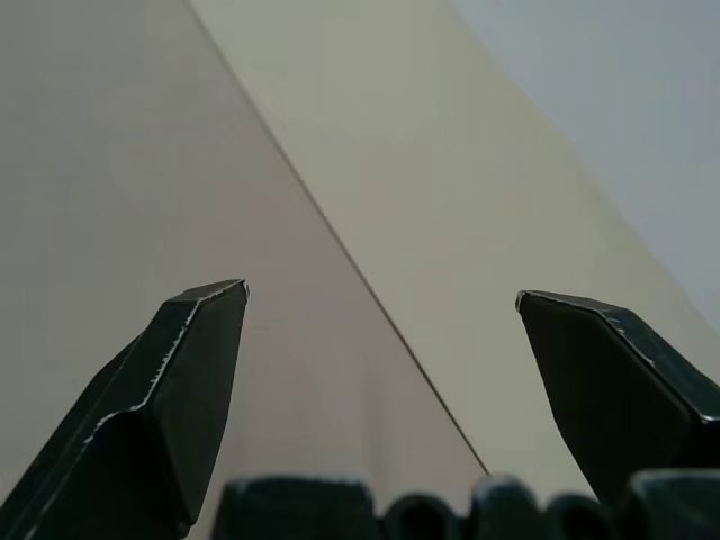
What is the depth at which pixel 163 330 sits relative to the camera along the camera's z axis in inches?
2.66

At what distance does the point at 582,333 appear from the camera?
75mm

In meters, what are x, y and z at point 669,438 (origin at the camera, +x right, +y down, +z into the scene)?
(0.042, 0.023, 0.059)

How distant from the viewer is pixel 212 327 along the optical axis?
0.077m

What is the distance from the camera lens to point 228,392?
0.284ft

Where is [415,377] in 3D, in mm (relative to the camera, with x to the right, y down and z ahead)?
(32, 56, 226)

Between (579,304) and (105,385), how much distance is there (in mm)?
76

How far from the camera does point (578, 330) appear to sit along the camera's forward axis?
3.00 inches

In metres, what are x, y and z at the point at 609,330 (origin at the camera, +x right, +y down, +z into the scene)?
(0.040, 0.010, 0.068)

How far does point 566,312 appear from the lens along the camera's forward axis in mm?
80

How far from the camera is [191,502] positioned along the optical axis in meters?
0.066

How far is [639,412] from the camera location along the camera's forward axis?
0.063 meters

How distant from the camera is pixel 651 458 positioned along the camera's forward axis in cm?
6.2
